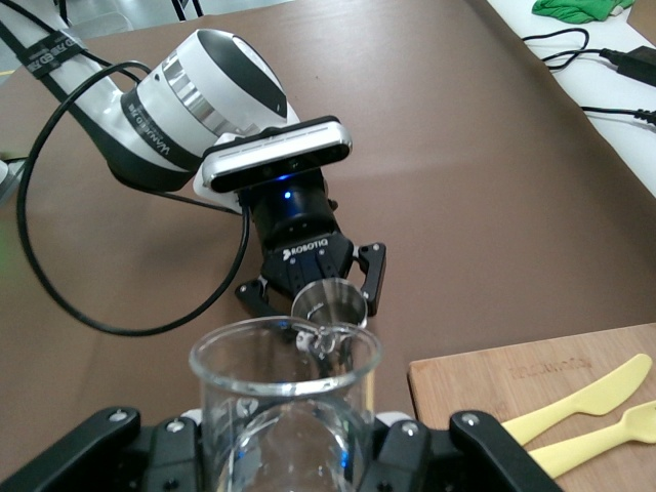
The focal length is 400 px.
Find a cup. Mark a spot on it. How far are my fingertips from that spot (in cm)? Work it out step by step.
Where the fingertips would meet: at (304, 392), depth ≈ 16.4 cm
Cup: at (309, 424), depth ≈ 10.4 cm
Ahead = object depth − fingertip depth = 10.4 − 16.4 = -6.0 cm
Right of the fingertips ≈ 0.5 cm
Down from the fingertips ≈ -1.3 cm
Total distance = √(ahead² + right² + down²) = √((-6.0)² + 0.5² + (-1.3)²) = 6.2 cm
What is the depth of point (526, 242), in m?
0.451
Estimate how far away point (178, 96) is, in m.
0.338
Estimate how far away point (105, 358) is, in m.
0.428
